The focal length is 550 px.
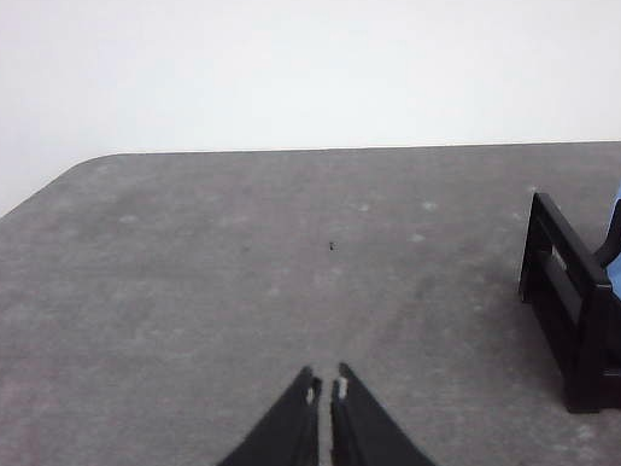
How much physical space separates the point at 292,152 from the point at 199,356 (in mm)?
429

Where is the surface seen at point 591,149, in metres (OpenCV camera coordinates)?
(0.344, -0.103, 0.669)

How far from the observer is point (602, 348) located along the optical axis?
0.891 feet

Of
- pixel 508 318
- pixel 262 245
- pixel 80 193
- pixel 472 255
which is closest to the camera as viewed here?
pixel 508 318

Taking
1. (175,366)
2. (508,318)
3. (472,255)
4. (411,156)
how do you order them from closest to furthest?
(175,366), (508,318), (472,255), (411,156)

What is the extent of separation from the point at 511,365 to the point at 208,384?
0.182m

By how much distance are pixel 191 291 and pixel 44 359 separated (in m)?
0.110

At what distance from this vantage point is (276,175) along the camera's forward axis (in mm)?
657

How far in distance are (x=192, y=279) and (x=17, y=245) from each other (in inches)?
7.63

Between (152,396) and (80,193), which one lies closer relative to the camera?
(152,396)

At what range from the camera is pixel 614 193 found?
1.782ft

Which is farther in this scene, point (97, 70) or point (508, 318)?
point (97, 70)

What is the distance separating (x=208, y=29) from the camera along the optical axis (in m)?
0.679

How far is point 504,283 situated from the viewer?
1.334 feet

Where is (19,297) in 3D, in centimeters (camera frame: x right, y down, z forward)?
(-22.5, 5.0, 43.2)

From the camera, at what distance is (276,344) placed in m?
0.356

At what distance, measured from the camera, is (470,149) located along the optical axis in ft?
2.290

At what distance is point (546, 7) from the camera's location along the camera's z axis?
0.638 m

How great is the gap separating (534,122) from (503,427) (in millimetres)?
511

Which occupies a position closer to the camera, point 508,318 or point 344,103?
point 508,318

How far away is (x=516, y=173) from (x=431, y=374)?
36.3cm

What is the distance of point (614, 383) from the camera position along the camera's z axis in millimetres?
283

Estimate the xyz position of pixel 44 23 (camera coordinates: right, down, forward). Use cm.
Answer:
(-32.5, -25.6, 69.1)
